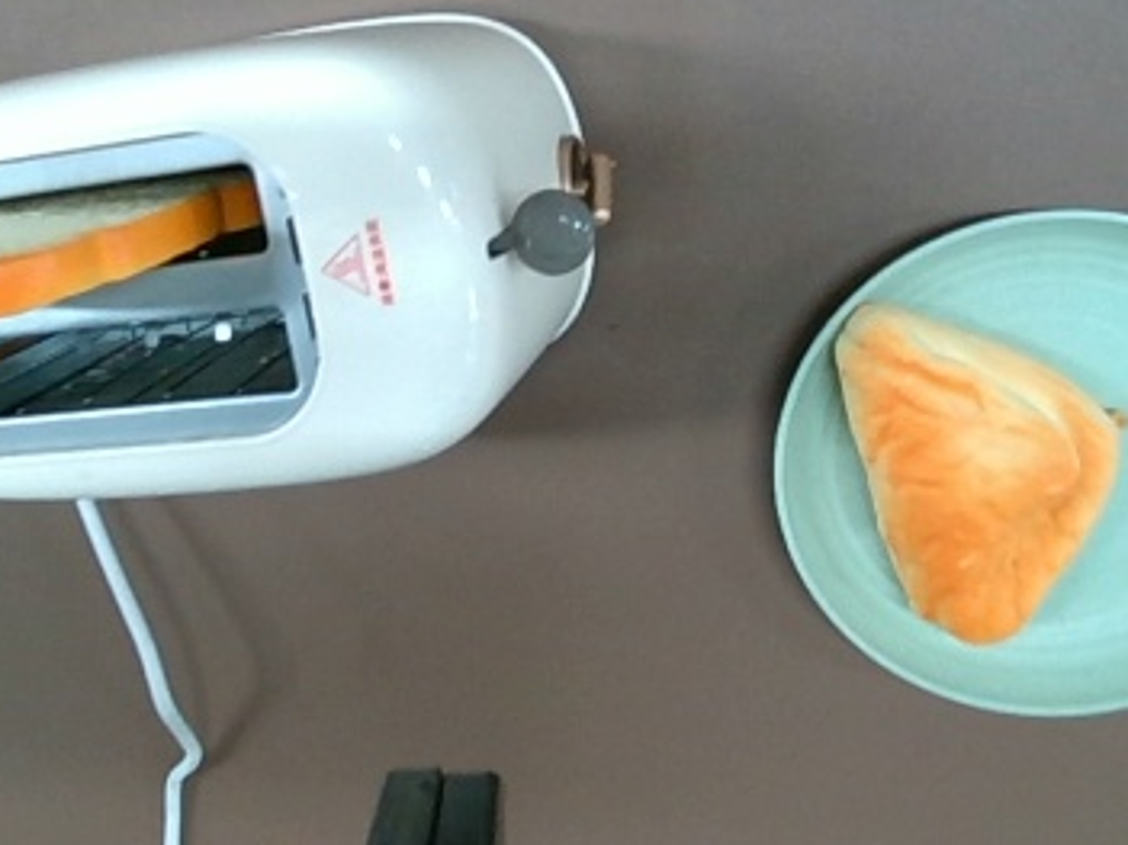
Q1. Ignoring the half of the frame that the orange pastry at (984, 448) is in, which half remains to look at, right or left?
(a) right (b) left
A1. (b) left

Q2. Moving a pointer leftward across the image, is the toaster at (348, 332) reached after the orange pastry at (984, 448)?
(a) yes (b) no
A2. (a) yes

Q3. Would the centre of the photo get closer to the toaster at (348, 332) if the toaster at (348, 332) were nudged slightly rightward?
(a) no (b) yes
A3. (b) yes

